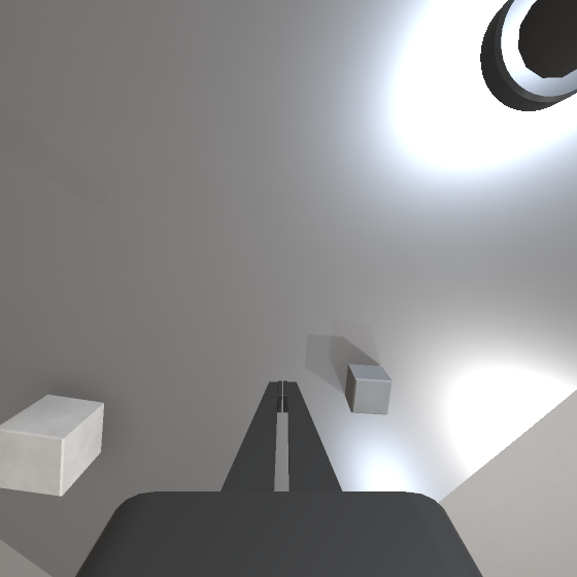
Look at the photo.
- Is the spot at (102, 496) further away from the camera than the spot at (428, 139)? (Y/N)
= Y
- Verify: the spot at (482, 511) has smaller depth from the camera than the spot at (156, 68). (Y/N)
= N
- I need the actual distance from the spot at (156, 68) to the cube at (368, 389), not the on-screen one. In centimetres, please. Round it. Number only.
= 32
- How far back from the lens is the cube at (368, 389) (centimetres)? Round it. Number only.
= 25
